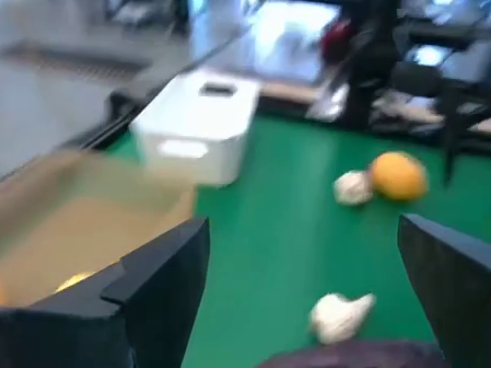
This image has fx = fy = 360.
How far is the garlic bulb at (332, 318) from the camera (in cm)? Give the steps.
True span ≈ 4.6 cm
Edges: (311, 318), (364, 318)
Span in the image = 364 - 311 = 53 px
Distance from the camera = focal length * true span / span in the image = 360 * 4.6 / 53 = 31.2 cm
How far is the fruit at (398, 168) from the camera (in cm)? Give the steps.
True span ≈ 6.4 cm
Edges: (398, 152), (398, 199)
Span in the image = 199 - 152 = 47 px
Distance from the camera = focal length * true span / span in the image = 360 * 6.4 / 47 = 49.0 cm
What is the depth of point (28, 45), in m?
3.750
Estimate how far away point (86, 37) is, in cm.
404.8
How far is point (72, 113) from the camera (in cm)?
254.6
